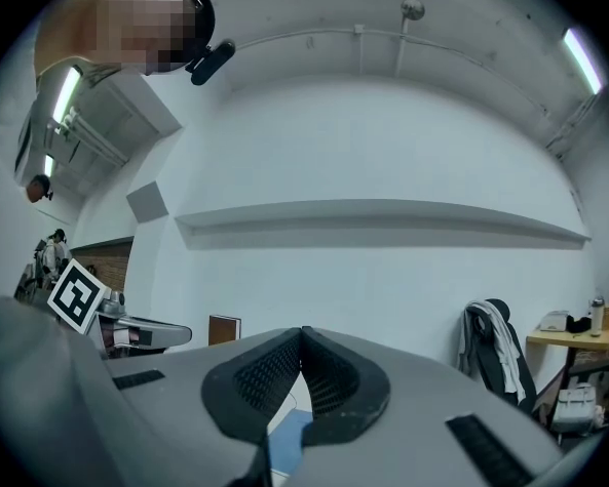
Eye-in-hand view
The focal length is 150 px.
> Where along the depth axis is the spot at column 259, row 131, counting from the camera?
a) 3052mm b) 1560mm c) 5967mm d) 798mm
d
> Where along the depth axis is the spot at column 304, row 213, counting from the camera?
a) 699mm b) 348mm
a
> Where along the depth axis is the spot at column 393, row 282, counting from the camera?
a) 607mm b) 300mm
a
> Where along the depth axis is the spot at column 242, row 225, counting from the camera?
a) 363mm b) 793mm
b
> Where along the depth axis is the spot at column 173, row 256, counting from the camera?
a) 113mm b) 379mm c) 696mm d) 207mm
c
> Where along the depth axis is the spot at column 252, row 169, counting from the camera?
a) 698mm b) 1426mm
a
